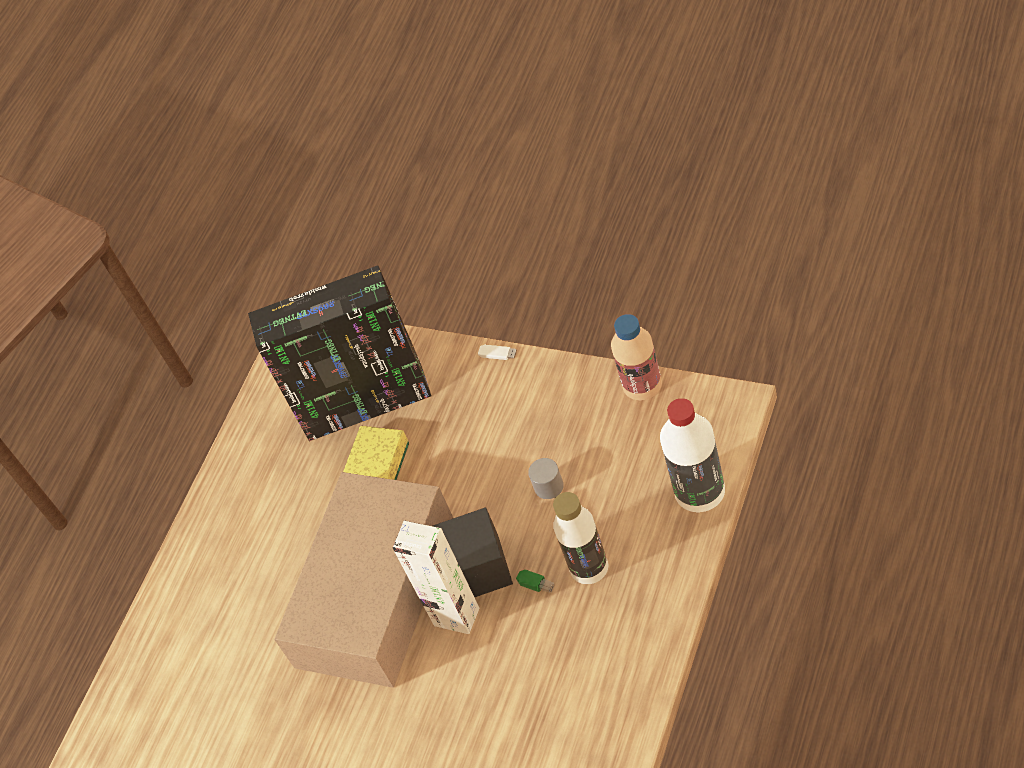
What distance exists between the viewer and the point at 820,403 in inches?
124.51

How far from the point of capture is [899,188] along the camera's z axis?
3.412 metres

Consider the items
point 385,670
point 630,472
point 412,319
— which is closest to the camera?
point 385,670

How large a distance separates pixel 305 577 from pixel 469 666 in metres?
0.220

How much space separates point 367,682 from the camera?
80.01 inches

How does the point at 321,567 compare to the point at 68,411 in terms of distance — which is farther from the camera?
the point at 68,411

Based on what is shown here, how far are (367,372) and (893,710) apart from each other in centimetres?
114.1

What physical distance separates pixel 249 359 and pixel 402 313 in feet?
1.067

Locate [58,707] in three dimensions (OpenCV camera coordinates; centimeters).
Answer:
(-82.0, 58.5, 313.4)

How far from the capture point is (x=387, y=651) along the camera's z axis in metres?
1.990

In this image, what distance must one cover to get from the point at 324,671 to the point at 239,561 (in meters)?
0.211

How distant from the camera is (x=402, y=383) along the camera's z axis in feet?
7.282

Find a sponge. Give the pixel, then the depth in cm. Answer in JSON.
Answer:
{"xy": [377, 452], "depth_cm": 218.7}

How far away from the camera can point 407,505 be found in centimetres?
207.2

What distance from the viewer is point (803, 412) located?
3.159 m

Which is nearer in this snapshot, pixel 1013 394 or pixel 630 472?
pixel 630 472

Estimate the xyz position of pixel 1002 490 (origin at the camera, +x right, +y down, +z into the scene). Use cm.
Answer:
(84.4, 18.3, 298.2)

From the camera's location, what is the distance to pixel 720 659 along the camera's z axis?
2.911 m
